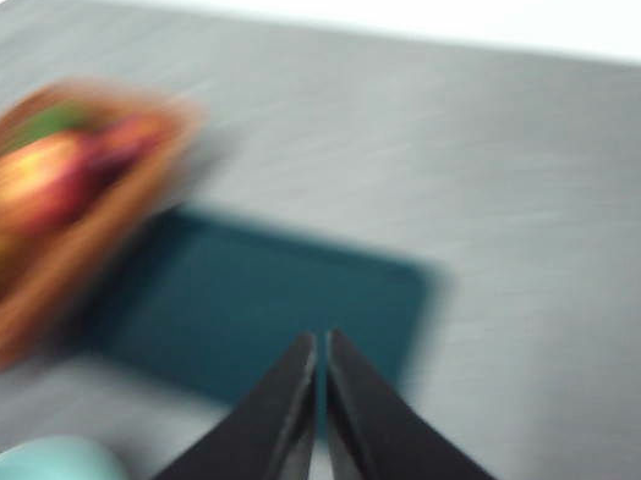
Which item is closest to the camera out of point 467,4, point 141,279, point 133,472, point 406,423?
point 406,423

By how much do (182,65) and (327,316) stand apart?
42.9 centimetres

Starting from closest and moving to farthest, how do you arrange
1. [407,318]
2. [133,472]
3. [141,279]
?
[133,472], [407,318], [141,279]

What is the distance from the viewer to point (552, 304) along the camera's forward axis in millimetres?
428

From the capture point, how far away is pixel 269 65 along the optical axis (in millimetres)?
682

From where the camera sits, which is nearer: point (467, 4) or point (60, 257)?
point (60, 257)

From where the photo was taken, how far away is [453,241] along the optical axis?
476mm

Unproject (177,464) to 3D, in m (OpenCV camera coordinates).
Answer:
(-0.019, 0.030, 0.075)

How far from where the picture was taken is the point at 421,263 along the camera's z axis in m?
0.46

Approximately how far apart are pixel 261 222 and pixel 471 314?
0.20m

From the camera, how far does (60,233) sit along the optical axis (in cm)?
50.4

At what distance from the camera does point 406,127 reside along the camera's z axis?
0.58m

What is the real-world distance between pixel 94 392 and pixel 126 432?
0.04 meters

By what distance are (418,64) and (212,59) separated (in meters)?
0.26

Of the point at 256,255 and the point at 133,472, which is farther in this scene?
the point at 256,255

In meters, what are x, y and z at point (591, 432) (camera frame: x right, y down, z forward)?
(0.174, 0.124, 0.363)

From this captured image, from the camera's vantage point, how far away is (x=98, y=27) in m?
0.78

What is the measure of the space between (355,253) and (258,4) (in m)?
0.46

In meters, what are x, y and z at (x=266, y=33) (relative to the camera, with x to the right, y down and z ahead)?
(-0.073, -0.278, 0.730)

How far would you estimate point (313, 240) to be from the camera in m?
0.48

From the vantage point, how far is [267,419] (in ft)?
0.28

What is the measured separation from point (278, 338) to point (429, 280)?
0.13 metres

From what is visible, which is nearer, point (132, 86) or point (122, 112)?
point (122, 112)
